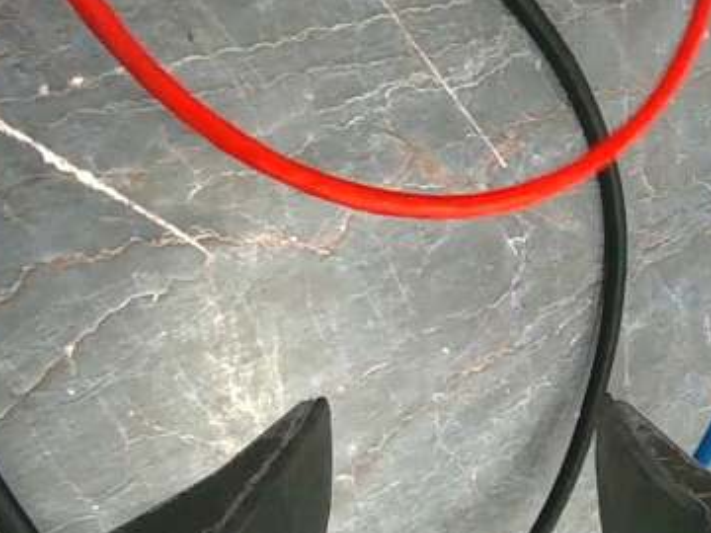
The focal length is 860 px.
The distance from the camera to pixel column 378, row 490 is 25 centimetres.
Of pixel column 506, row 137 and pixel column 36, row 512, the one farther from the camera is pixel column 506, row 137.
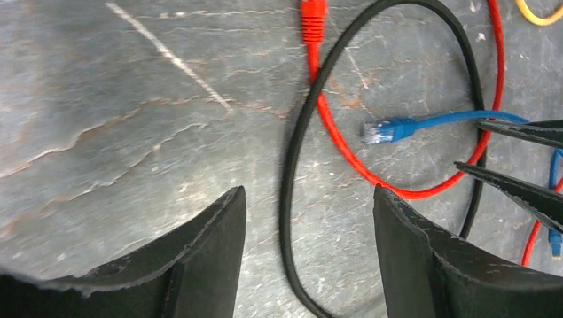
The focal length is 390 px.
The distance from the camera to pixel column 63, row 249 is 17 centimetres.
Of pixel column 379, row 112 and pixel column 308, row 81, the one farther from the camera is pixel column 379, row 112.
